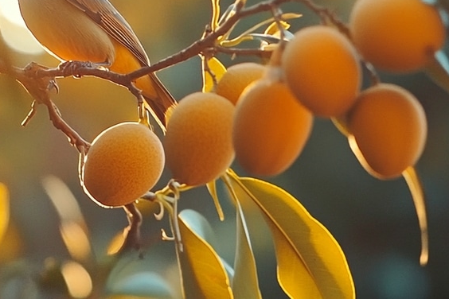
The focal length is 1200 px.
Input: Checking: how far is the fruit cluster at (288,105) from the point at (265,104)?
Output: 0.012 m.
Input: What distance is the fruit cluster at (288,105) from the camera at?
Output: 0.625 m.
Input: More than 1.3 m between the camera and the point at (265,104)? Return a boolean.
Output: False
Input: What is the direct line distance between the point at (382,127) and the point at (398,28)?
Output: 0.061 m.
